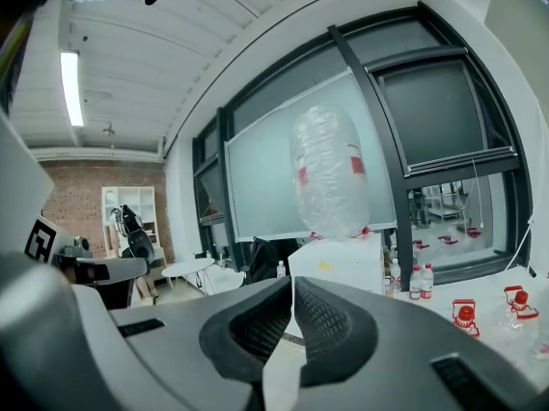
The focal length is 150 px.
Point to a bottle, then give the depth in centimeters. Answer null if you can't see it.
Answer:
x=328, y=173, 46.5 cm
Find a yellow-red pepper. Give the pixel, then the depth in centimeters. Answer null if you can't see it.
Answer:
null
